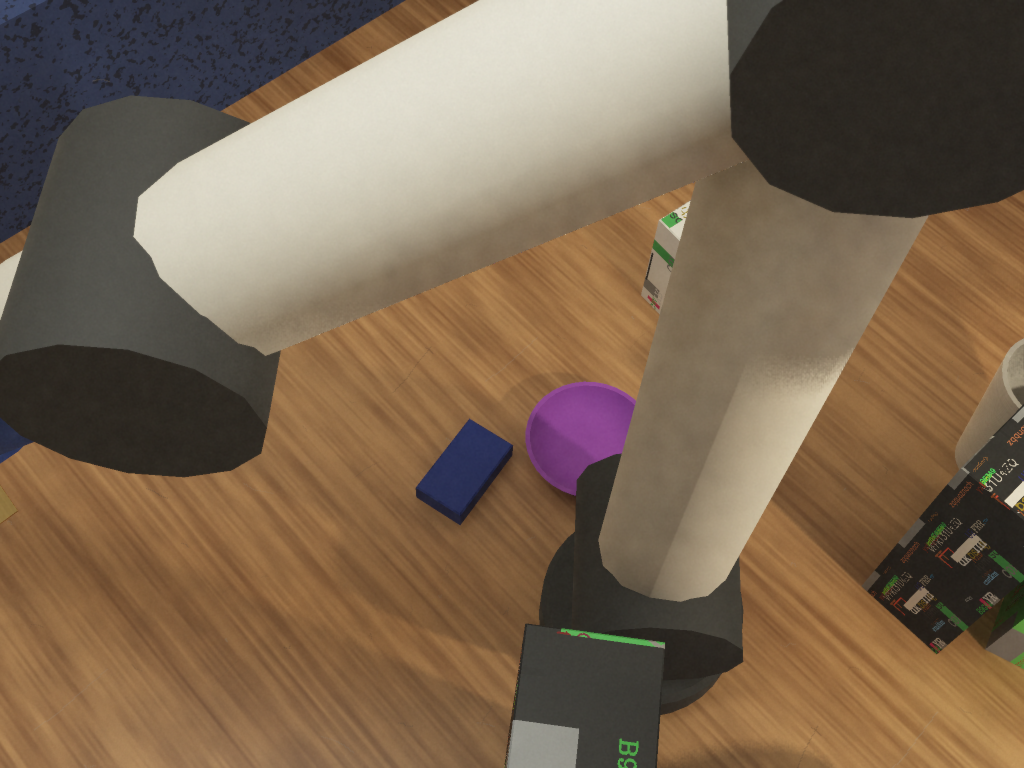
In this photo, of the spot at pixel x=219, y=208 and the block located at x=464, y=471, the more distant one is the block located at x=464, y=471.
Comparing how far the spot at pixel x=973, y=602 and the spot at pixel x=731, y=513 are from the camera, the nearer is the spot at pixel x=731, y=513.
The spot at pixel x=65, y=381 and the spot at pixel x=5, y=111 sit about 48.2 centimetres from each other.
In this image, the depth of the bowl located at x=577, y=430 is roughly 79.8 centimetres.
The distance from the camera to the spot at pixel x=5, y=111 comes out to 78.3 centimetres.
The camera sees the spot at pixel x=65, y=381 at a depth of 37.7 centimetres.
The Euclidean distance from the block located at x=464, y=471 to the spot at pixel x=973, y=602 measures 31.1 centimetres.
